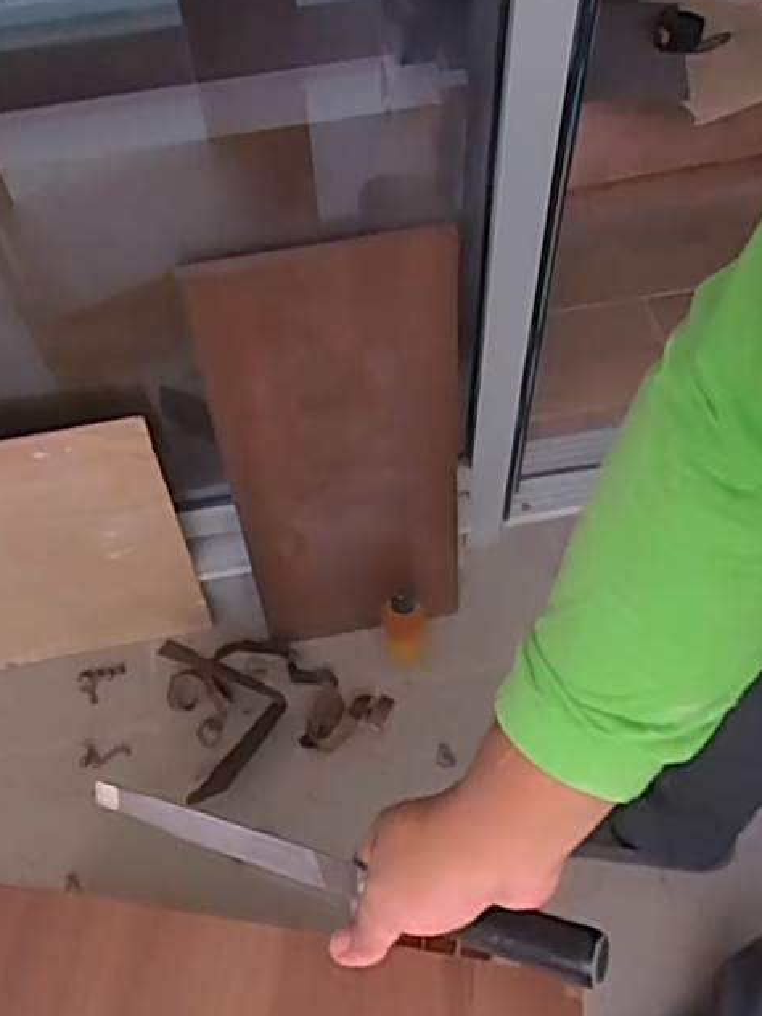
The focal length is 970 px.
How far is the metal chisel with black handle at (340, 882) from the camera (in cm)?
52.8
